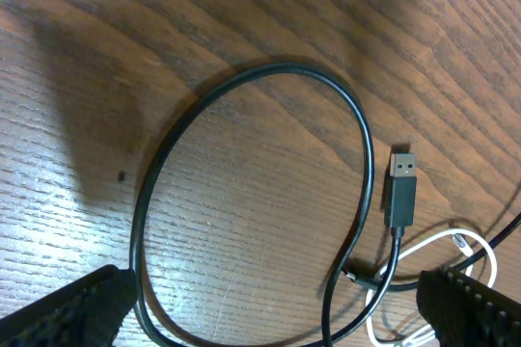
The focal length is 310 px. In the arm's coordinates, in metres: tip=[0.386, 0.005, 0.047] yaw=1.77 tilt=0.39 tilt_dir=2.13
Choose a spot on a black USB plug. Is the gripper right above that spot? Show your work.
Black USB plug: at (401, 183)
Going straight down, the gripper lands at: (232, 210)
Error right in the picture: about 0.088 m
Error up in the picture: about 0.007 m
Picture right, in the arm's axes = (cos(yaw), sin(yaw)) = (cos(1.77), sin(1.77)) = (-0.198, 0.980)
Picture up, in the arm's axes = (-sin(yaw), cos(yaw)) = (-0.980, -0.198)
Move = error right * picture right + error up * picture up = 0.088 * (-0.198, 0.980) + 0.007 * (-0.980, -0.198) = (-0.024, 0.085) m
Goal = tip + move = (0.386, 0.005) + (-0.024, 0.085) = (0.362, 0.090) m
Length of the move = sqrt((-0.024)^2 + 0.085^2) = 0.088 m
Lined up (within 0.02 m)? 0.088 >= 0.02, so no
